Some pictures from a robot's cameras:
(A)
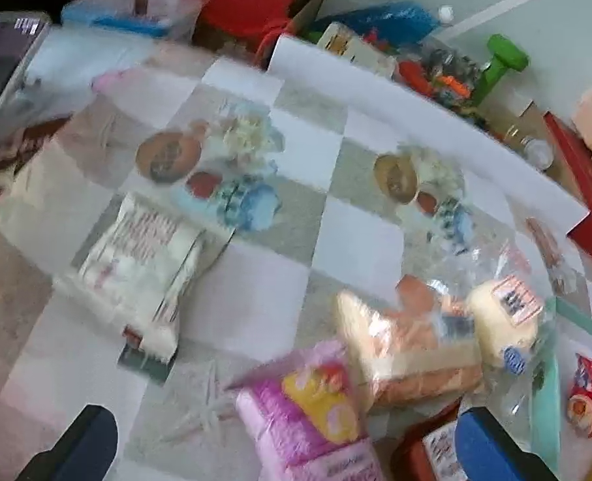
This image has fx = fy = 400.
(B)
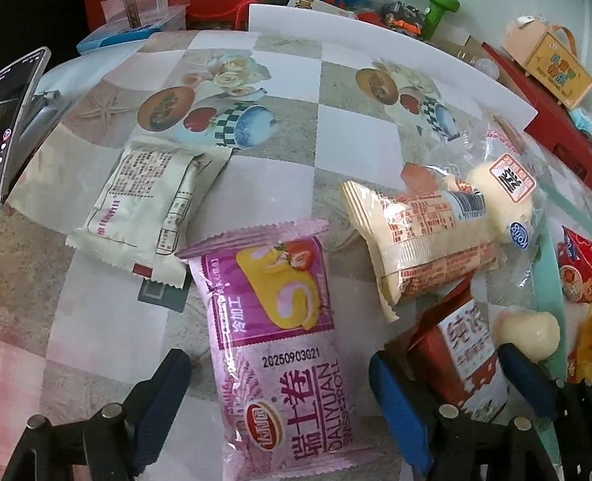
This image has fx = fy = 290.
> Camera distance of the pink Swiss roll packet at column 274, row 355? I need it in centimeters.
8.6 cm.
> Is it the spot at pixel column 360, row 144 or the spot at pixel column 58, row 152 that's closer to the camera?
The spot at pixel column 58, row 152.
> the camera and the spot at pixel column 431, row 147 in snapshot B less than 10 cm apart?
No.
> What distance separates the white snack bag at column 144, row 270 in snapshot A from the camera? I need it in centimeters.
17.7 cm.
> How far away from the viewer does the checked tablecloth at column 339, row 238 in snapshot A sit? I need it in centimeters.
25.8 cm.
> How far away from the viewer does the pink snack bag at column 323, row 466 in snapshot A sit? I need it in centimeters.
13.5 cm.
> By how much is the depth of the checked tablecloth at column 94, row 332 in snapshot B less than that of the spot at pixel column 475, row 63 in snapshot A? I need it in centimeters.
45.4 cm.
